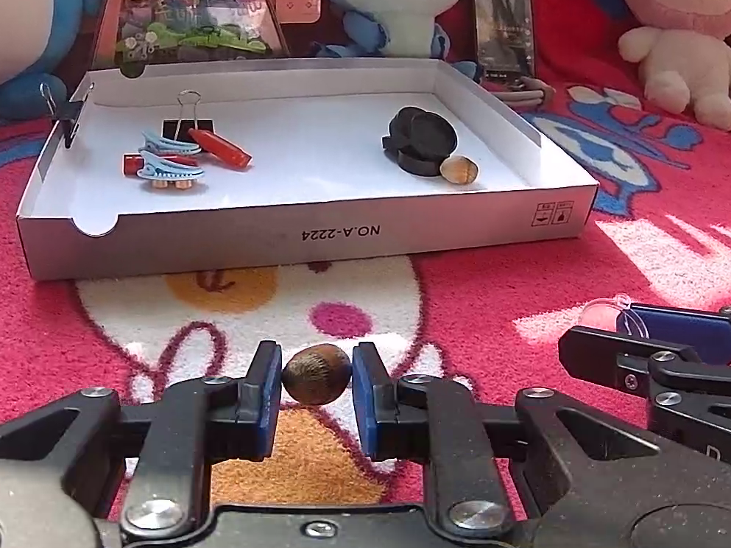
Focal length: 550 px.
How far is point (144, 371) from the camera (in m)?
0.20
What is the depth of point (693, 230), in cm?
30.8
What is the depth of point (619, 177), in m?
0.36
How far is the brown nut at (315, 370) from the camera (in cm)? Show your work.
True size: about 1.6 cm
Edge pixels: (304, 348), (331, 401)
Size in the image = sqrt((331 - 304)^2 + (401 - 348)^2) = 59 px
Distance = focal length * true size / size in the image = 550 * 1.6 / 59 = 14.9 cm
